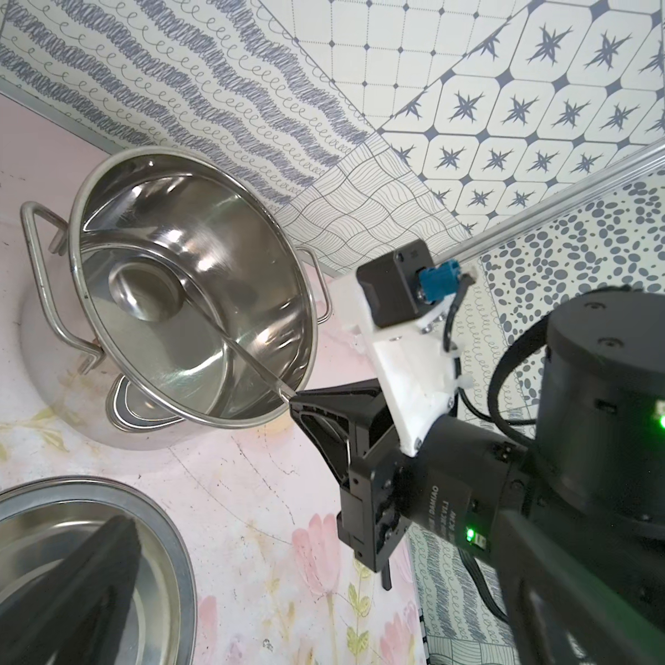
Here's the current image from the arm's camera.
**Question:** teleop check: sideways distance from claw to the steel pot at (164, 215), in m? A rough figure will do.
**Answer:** left 0.18 meters

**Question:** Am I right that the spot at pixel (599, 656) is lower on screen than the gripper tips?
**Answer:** yes

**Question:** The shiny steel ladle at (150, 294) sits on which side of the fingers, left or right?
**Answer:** left

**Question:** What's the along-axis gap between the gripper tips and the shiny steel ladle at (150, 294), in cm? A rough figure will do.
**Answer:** 38 centimeters

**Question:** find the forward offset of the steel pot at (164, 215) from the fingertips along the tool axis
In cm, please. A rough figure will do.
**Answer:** 40 centimeters

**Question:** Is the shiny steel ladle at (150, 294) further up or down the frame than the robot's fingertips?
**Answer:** up

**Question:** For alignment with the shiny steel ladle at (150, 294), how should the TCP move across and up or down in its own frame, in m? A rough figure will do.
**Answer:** left 0.21 meters, down 0.10 meters

